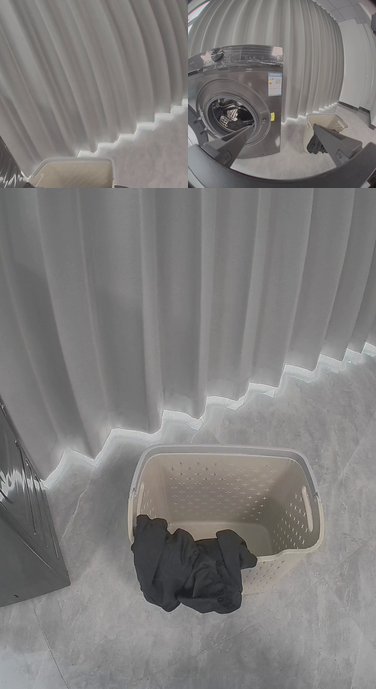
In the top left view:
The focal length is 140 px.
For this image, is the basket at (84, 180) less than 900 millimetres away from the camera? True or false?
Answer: True.
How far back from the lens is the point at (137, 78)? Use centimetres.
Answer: Approx. 119 centimetres.
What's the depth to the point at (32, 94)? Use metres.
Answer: Approx. 0.92 metres.
